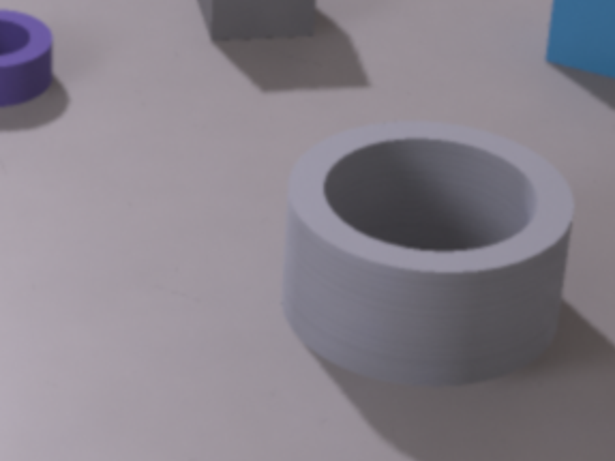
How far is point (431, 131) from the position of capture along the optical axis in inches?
36.36

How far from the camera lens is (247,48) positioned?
1.07m

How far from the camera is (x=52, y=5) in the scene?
1094mm

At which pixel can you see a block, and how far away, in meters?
(609, 11), 1.050 meters

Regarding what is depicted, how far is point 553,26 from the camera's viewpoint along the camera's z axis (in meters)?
1.06

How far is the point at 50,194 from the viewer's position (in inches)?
37.91
